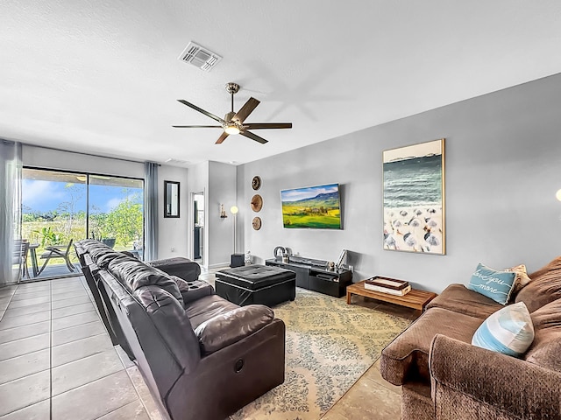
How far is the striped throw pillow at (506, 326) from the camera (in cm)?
124.4
